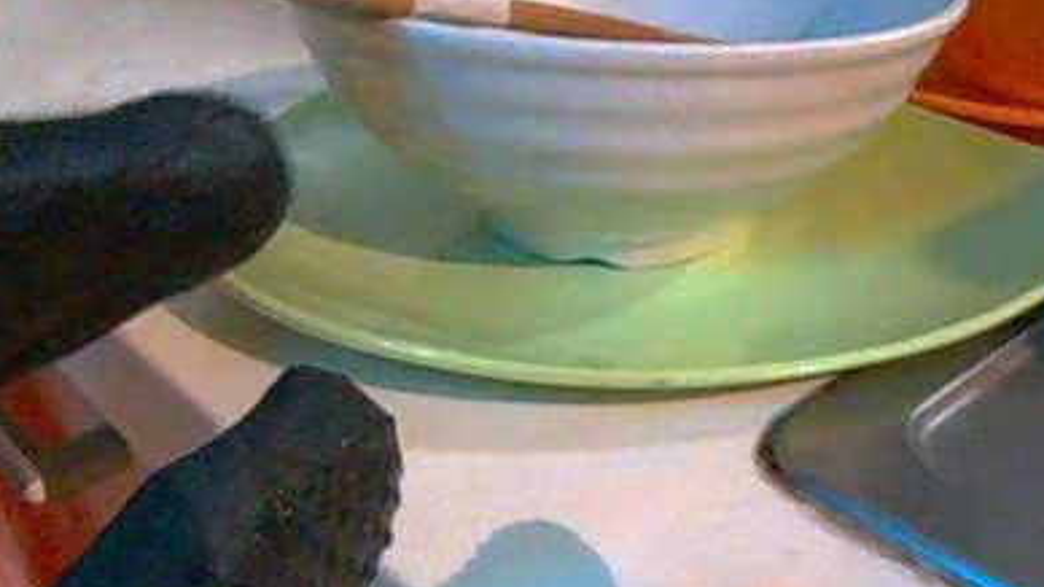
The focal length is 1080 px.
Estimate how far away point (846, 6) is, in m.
0.28
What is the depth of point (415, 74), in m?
0.20
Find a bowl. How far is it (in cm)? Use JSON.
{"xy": [598, 152], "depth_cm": 20.4}
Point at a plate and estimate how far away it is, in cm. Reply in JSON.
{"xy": [951, 224], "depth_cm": 27.4}
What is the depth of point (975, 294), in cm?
23.9
